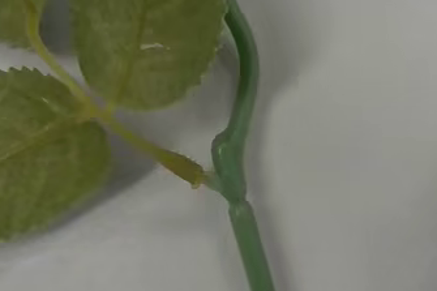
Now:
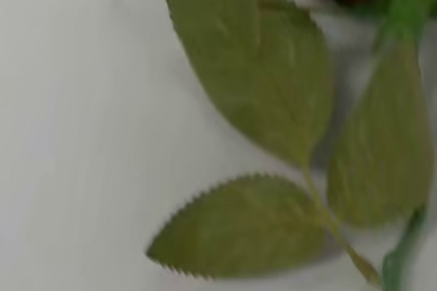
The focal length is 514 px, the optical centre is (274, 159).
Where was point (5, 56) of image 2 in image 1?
out of view
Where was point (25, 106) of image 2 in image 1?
out of view
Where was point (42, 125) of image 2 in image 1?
out of view
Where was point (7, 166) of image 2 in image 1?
out of view
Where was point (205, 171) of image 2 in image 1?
out of view
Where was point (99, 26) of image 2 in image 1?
out of view
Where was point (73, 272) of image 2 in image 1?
out of view
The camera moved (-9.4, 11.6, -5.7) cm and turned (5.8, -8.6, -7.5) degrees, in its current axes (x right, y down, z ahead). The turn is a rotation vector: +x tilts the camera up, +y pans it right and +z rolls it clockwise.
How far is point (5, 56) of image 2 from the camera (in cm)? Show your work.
Match in image 1: out of view, so can't triangulate
Depth by eye ≈ 18.2 cm
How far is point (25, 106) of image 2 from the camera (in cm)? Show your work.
Match in image 1: out of view, so can't triangulate
Depth by eye ≈ 17.9 cm
